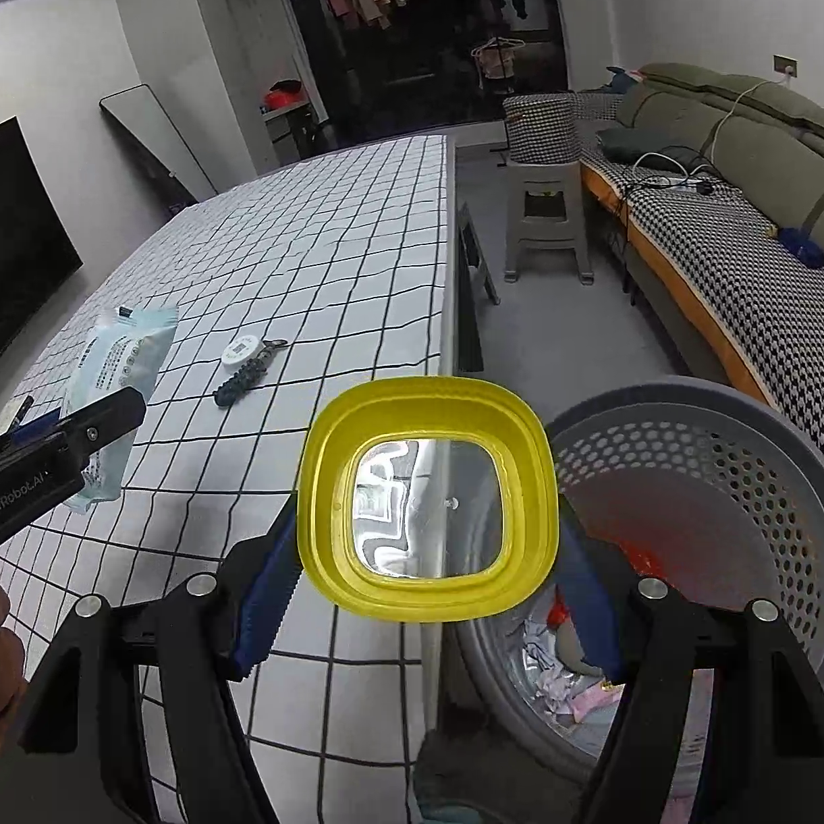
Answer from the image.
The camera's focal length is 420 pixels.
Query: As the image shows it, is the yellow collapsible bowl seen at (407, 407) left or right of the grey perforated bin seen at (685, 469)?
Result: left
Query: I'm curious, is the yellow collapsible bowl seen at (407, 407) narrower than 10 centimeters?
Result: yes
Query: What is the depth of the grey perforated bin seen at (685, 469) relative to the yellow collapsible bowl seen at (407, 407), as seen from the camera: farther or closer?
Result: farther
